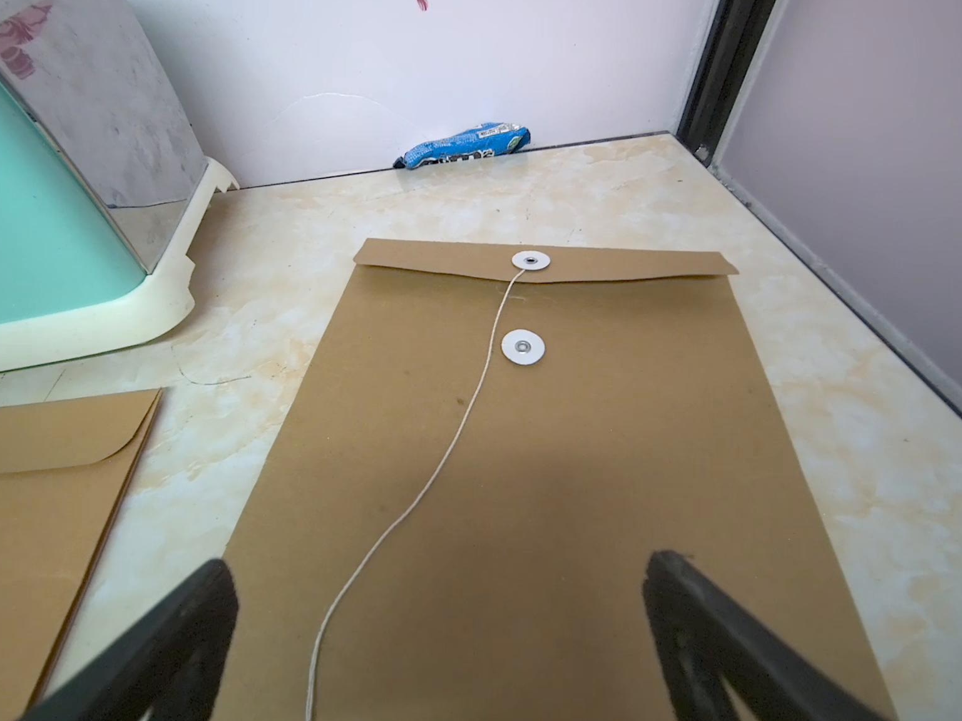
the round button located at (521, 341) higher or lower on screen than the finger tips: Higher
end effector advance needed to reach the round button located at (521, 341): 16 centimeters
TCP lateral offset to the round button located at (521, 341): Right 5 centimeters
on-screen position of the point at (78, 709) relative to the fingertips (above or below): Below
